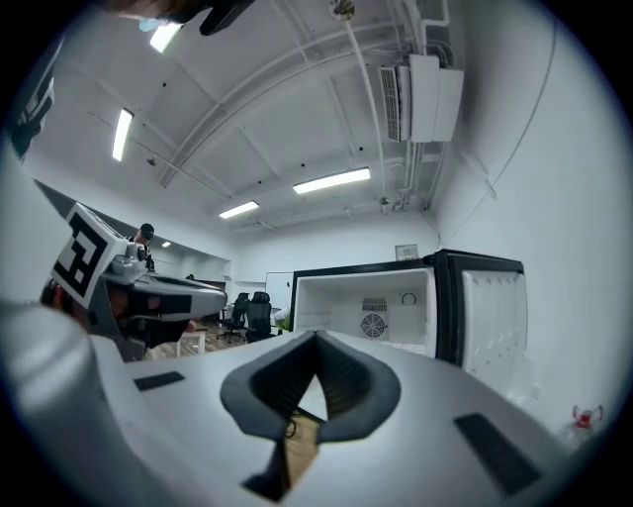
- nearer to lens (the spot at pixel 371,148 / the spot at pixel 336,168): the spot at pixel 371,148
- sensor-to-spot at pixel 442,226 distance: 2.25 m
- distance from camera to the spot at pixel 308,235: 3.69 m
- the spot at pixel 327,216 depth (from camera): 3.53 m
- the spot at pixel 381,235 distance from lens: 3.01 m
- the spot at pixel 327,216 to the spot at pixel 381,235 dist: 1.32 m
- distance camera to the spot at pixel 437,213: 2.39 m
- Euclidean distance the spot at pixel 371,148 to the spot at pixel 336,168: 0.68 m
